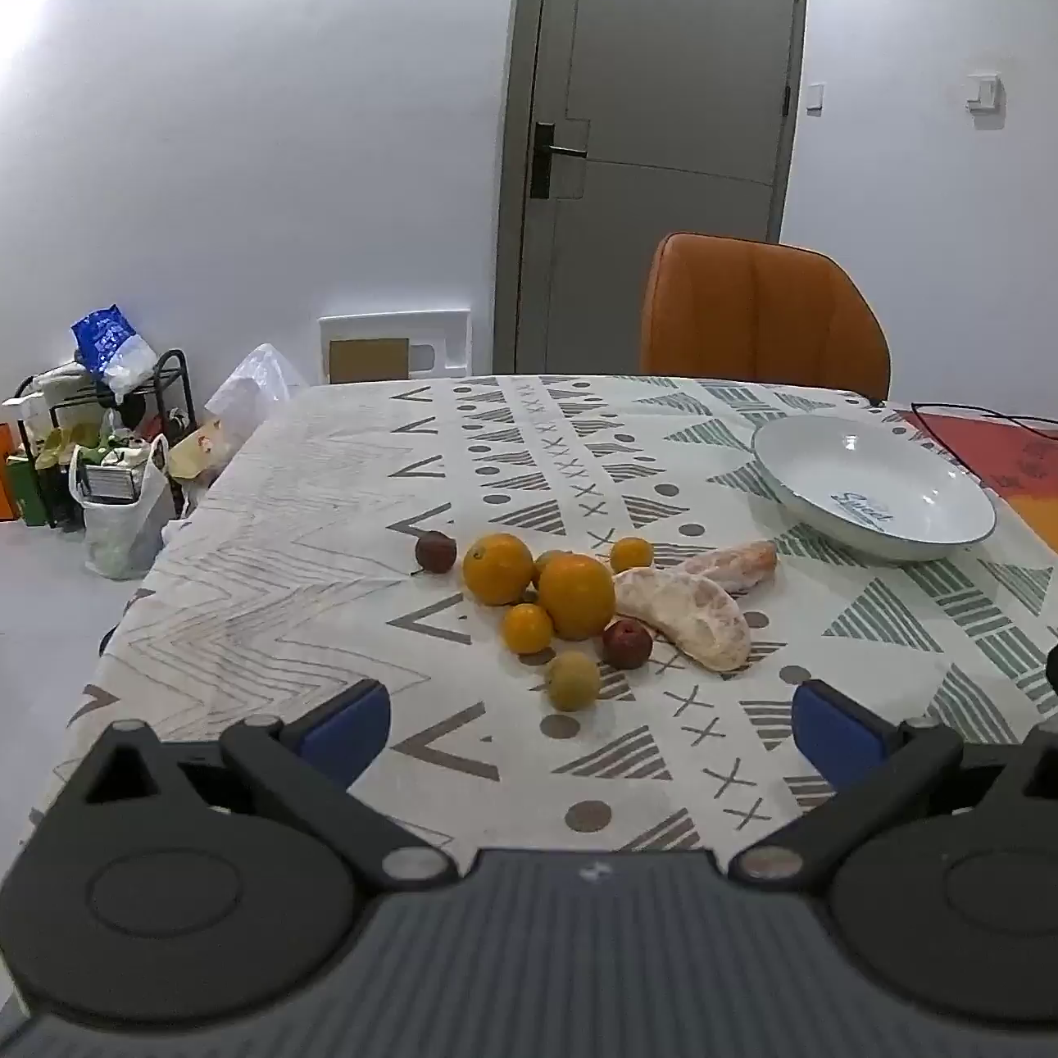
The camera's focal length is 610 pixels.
Is the width of the yellow-green fruit seen at (571,674) greater than 1 cm?
A. No
B. Yes
B.
Toward the white bowl seen at (872,490): must the rack seen at (171,368) shift left or right in the frame?
A. left
B. right
B.
In the image, does the rack seen at (171,368) appear up or down from the yellow-green fruit seen at (571,674)?
A. down
B. up
B.
What is the depth of the dark fruit seen at (626,645) relative to the white bowl seen at (872,490), as seen from the camera: closer or farther?
A. closer
B. farther
A.
Pretend the robot grabs the white bowl seen at (872,490) and brings it to the yellow-green fruit seen at (571,674). Does the gripper carry it left or right in the frame?
A. right
B. left
B.
Tell me the move, in the camera's own directions (left/right, up/down, forward/back), that brings the rack seen at (171,368) to where the dark fruit seen at (626,645) is.
A. left by 130.7 cm, down by 57.7 cm, back by 119.0 cm
B. left by 130.7 cm, up by 57.7 cm, back by 119.0 cm
C. right by 130.7 cm, down by 57.7 cm, back by 119.0 cm
D. right by 130.7 cm, up by 57.7 cm, back by 119.0 cm
C.
Down or up: in the picture, where is the white bowl seen at (872,490) compared with the yellow-green fruit seen at (571,674)?
A. up
B. down
A.
The white bowl seen at (872,490) is staying where it is; to get the yellow-green fruit seen at (571,674) there, must it go farther from the camera or closer to it?
A. farther
B. closer
A.
